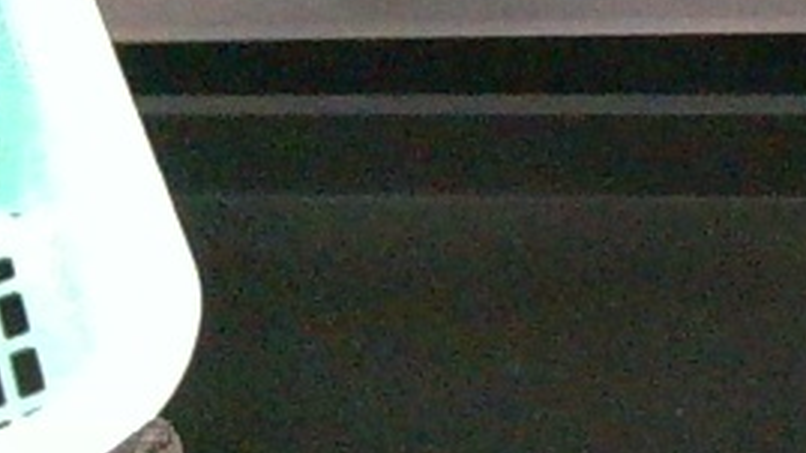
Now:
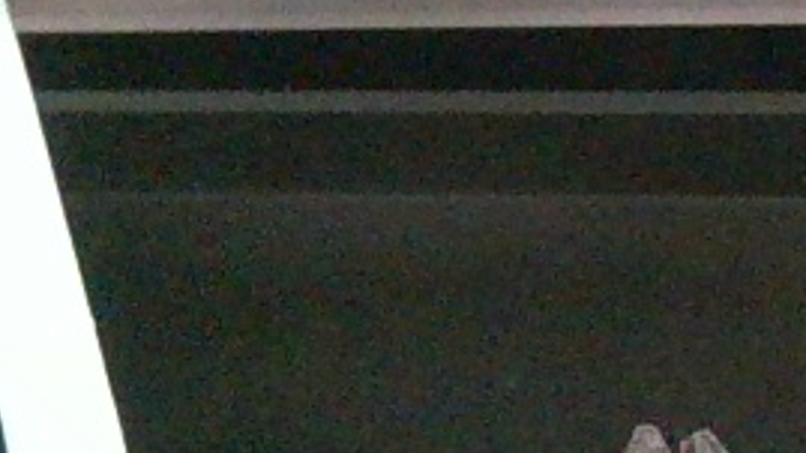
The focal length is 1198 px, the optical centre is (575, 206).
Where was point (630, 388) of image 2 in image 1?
[630, 373]
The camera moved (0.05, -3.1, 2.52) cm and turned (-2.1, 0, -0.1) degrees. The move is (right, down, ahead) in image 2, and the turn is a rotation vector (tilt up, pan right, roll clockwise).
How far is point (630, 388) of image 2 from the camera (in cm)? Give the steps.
In image 1: (630, 373)
Lens distortion: small
With the camera's turn undone = (630, 373) rotated by (2.1, 0, 0.1) degrees = (630, 329)
Disparity in y = 329 - 388 = -59 px
Pixels from centre = 329 - 206 = 123 px
Depth = (focal length · move down - pixels from centre · move ahead) / disparity = (1198 · (-3.1) - 123 · 2.52) / (-59) = (-3713.8 - 309.96) / (-59) = -4023.76 / (-59) = 68.2 cm
